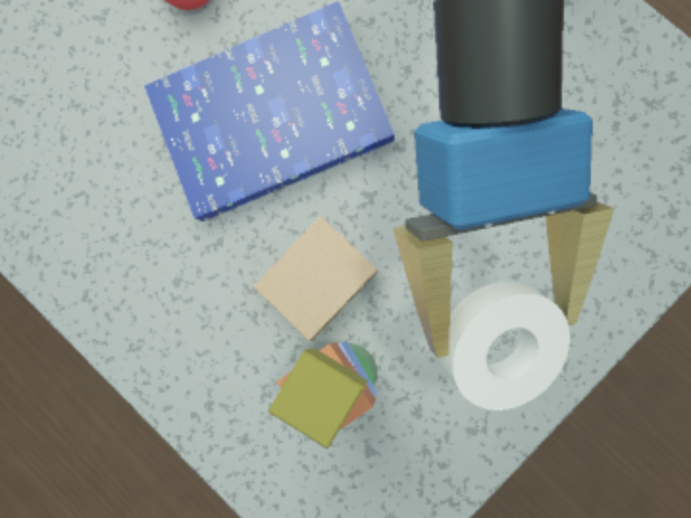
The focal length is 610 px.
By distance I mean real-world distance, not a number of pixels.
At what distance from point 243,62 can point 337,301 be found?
0.25 meters

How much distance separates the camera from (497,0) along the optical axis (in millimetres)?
251

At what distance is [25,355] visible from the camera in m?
1.27

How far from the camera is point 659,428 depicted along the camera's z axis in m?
1.13

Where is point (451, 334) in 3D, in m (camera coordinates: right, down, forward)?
(0.058, 0.041, 0.327)

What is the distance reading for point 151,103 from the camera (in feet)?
1.97

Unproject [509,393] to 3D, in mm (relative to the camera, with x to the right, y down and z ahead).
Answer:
(93, 76, 339)

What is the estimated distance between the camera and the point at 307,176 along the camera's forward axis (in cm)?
59.6

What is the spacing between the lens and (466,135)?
27.0cm

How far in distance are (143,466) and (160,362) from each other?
732mm

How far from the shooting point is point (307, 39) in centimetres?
59.1

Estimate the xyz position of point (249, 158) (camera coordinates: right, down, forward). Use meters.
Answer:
(-0.092, -0.095, 0.586)

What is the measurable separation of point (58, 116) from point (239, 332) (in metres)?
0.29

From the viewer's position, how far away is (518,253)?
1.885 feet

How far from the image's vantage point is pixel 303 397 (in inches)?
14.56
